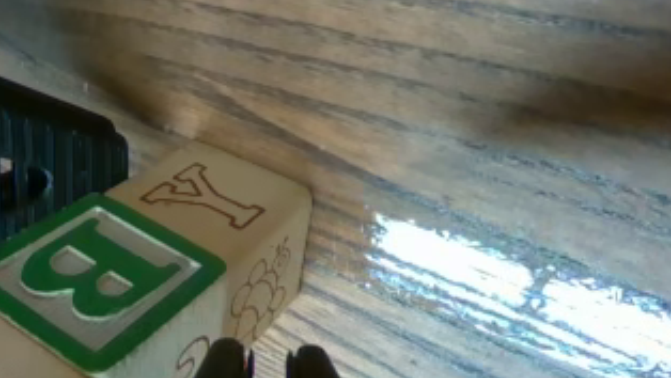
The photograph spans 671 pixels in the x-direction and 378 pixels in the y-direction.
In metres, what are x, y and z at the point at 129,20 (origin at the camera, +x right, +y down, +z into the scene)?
(-0.043, -0.035, 0.140)

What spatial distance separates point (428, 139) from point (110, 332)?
0.195 ft

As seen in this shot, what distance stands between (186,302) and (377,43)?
0.052m

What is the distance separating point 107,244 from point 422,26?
6.2cm

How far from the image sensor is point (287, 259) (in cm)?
13.4

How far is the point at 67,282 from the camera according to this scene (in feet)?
0.337

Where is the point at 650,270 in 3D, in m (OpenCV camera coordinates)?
(0.048, 0.012, 0.111)

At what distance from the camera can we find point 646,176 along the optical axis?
105 millimetres

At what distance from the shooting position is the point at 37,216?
12.8 centimetres

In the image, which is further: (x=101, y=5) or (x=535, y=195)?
(x=101, y=5)

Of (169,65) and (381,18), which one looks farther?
(169,65)

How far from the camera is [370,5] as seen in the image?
113mm

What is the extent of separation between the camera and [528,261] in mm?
120

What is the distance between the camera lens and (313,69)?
0.407ft

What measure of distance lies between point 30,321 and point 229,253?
1.32 inches

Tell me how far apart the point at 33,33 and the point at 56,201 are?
5.2cm

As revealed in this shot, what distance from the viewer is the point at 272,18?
0.123 m

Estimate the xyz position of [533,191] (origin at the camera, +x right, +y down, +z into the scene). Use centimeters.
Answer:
(3.2, 0.0, 11.4)

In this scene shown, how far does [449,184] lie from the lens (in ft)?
0.398

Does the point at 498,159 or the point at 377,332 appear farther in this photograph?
the point at 377,332

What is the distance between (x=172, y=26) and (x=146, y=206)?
3.8 centimetres
